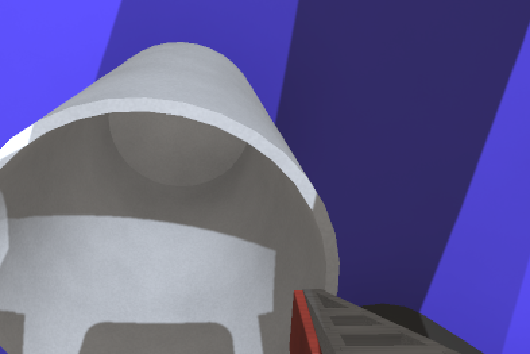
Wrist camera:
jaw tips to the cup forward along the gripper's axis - 89 mm
